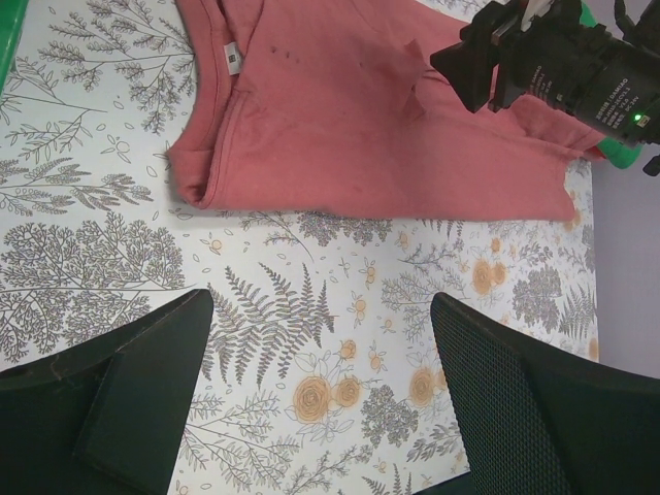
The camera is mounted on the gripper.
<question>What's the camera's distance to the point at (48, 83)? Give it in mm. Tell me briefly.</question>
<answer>It's 254mm away.</answer>
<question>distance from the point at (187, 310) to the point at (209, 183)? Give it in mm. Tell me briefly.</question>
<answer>That's roughly 172mm.</answer>
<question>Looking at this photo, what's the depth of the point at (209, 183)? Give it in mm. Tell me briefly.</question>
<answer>Roughly 280mm.</answer>
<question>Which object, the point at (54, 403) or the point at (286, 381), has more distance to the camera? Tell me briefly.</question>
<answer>The point at (286, 381) lies farther out.</answer>
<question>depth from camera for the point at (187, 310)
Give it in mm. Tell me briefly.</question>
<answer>125mm, roughly.</answer>
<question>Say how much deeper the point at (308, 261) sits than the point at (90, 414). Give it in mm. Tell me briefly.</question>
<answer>by 289mm</answer>
